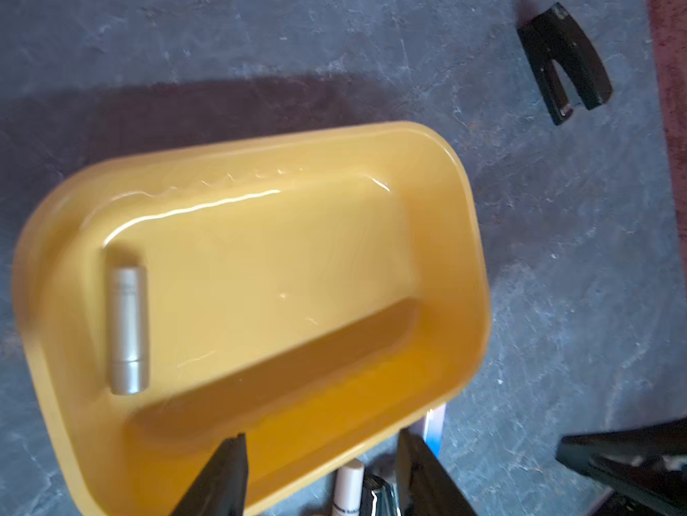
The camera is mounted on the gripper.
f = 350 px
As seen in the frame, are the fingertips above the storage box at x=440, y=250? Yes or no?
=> no
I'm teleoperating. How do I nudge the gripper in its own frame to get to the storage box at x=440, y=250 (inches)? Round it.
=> right 3, down 1, forward 7
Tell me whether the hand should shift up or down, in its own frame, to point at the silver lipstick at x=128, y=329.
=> down
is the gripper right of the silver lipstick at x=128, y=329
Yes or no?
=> yes
